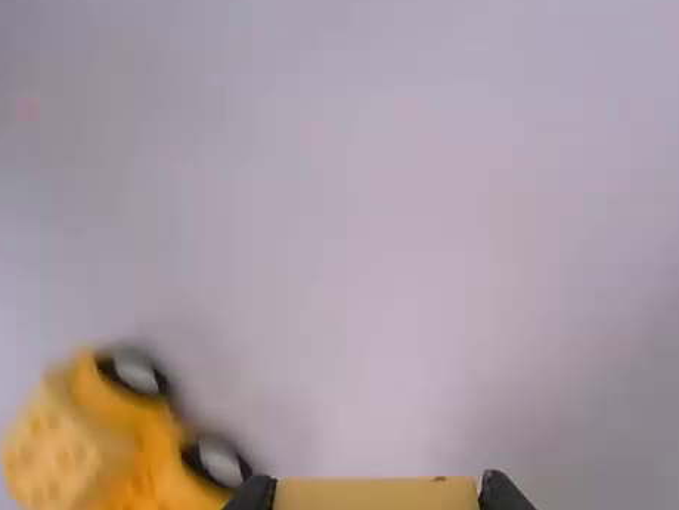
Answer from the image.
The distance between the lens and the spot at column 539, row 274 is 177 millimetres.
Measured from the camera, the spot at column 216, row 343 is 218 millimetres away.
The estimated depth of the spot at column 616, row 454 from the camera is 159 millimetres.
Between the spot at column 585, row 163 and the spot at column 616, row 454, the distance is 88 millimetres.
